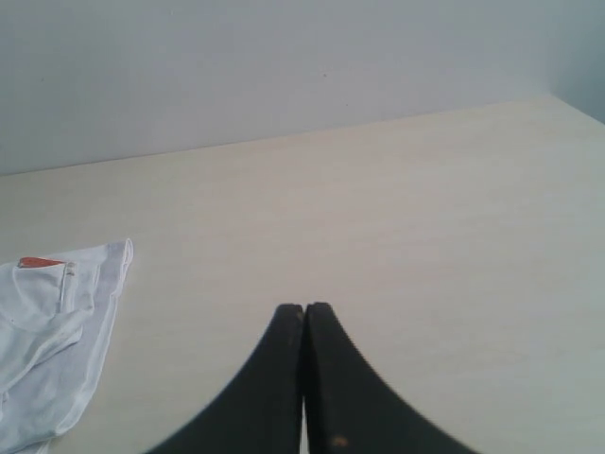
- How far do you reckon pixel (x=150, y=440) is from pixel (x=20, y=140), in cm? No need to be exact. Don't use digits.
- Forty-nine centimetres.
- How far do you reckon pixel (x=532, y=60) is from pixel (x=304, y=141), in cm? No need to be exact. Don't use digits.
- Thirty-two centimetres.
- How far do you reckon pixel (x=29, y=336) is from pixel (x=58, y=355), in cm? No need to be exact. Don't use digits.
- Four centimetres.
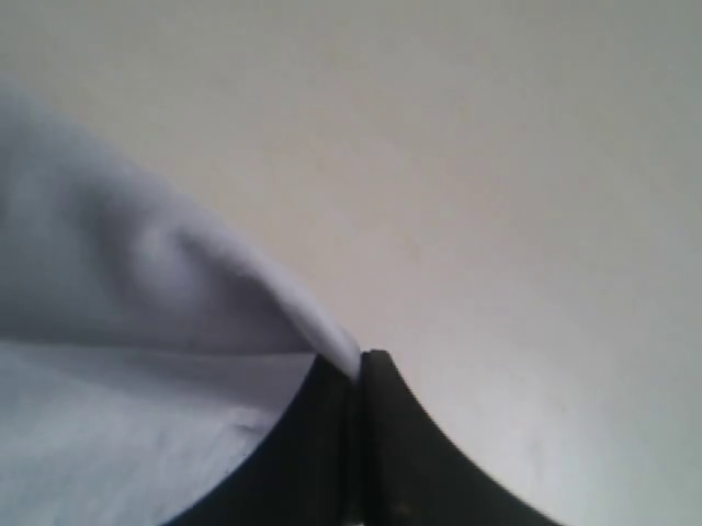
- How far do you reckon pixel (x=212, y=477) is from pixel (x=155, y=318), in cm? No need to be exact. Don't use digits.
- Six centimetres.
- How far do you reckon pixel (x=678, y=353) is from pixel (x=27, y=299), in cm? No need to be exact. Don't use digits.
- Thirty-four centimetres.
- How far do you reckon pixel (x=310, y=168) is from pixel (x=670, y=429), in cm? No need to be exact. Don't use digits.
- Twenty-eight centimetres.
